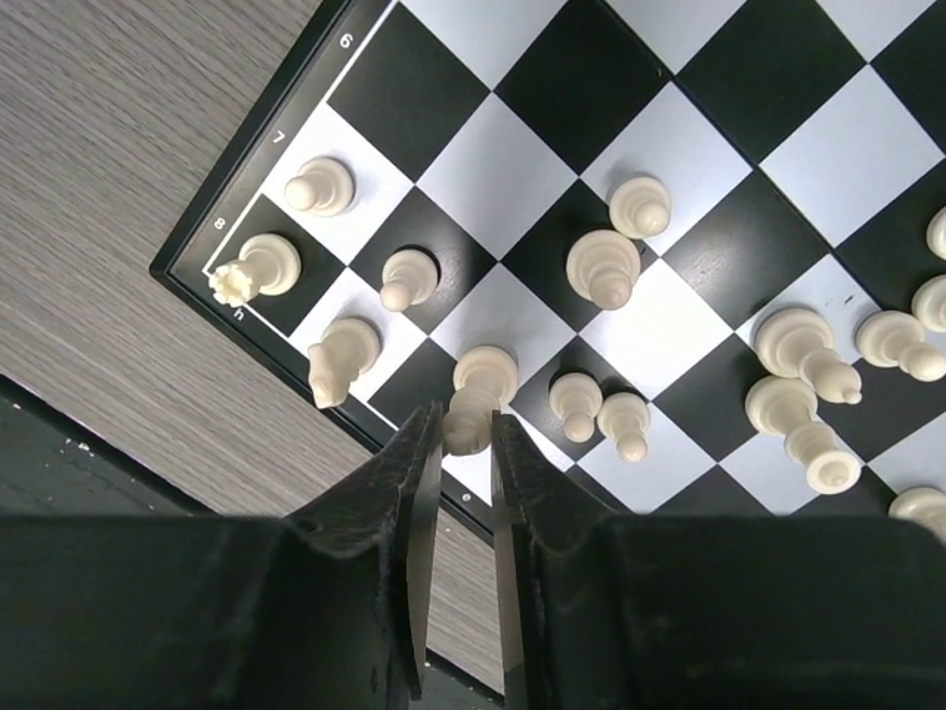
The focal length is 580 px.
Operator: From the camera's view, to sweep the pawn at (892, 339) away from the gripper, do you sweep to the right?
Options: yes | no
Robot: yes
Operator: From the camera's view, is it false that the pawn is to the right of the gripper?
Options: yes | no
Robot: no
